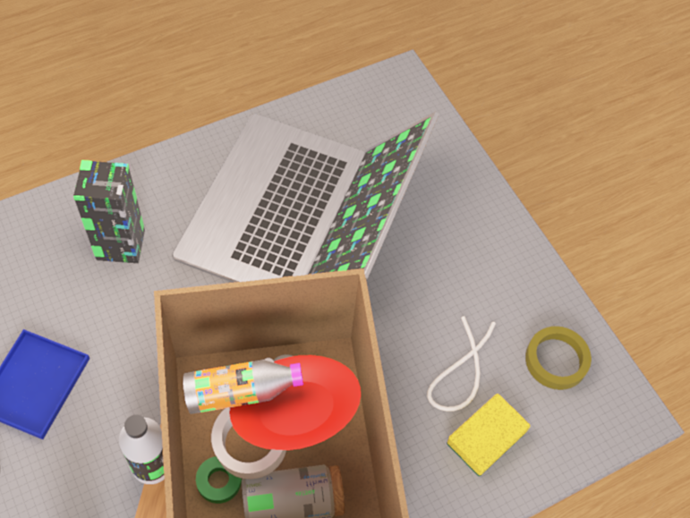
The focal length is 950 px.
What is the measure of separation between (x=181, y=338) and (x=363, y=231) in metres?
0.331

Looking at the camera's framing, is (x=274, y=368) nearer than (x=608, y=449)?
Yes

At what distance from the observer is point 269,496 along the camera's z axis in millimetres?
1335

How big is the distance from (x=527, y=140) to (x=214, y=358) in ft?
5.286

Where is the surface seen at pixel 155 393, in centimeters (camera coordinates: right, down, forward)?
(-29.9, 21.2, 149.0)

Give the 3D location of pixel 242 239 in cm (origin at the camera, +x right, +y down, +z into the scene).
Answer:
(-17.5, -3.4, 162.2)

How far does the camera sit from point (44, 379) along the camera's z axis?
1.488 metres

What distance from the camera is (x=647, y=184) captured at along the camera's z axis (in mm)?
2782

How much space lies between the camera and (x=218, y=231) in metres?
1.628

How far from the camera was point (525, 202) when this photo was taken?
2.729 meters

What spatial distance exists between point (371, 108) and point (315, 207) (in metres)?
0.255

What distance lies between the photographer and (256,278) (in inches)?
62.45

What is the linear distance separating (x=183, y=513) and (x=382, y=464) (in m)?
0.292

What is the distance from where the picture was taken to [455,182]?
1.718m

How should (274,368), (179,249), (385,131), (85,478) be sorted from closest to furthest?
(274,368)
(85,478)
(179,249)
(385,131)

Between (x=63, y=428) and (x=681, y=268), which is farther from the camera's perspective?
(x=681, y=268)

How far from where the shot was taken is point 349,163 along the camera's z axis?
1.713 m
